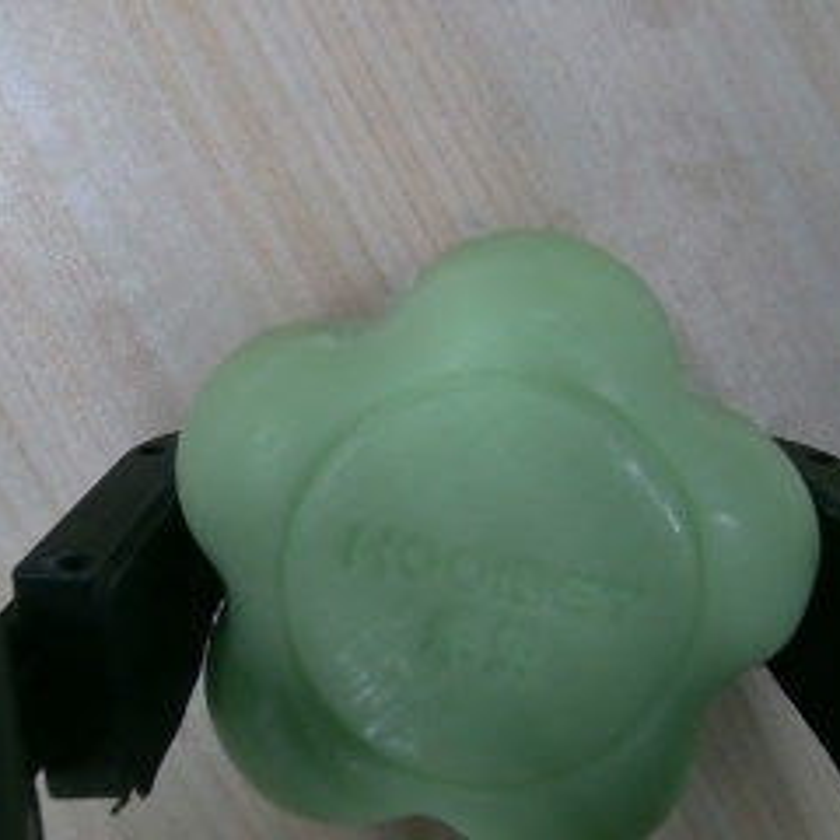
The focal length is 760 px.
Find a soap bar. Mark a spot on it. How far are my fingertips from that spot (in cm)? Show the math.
Where the fingertips would meet: at (457, 463), depth ~ 11.2 cm
Soap bar: at (505, 533), depth ~ 6.4 cm
Forward = object depth - fingertip depth = 6.4 - 11.2 = -4.8 cm
Right of the fingertips ~ 0.0 cm
Down from the fingertips ~ 0.3 cm
Straight-line distance = sqrt(forward**2 + right**2 + down**2) = sqrt((-4.8)**2 + 0.0**2 + 0.3**2) = 4.8 cm
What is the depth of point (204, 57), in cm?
9.8
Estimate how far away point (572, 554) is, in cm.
6.4
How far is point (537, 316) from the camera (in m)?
0.065
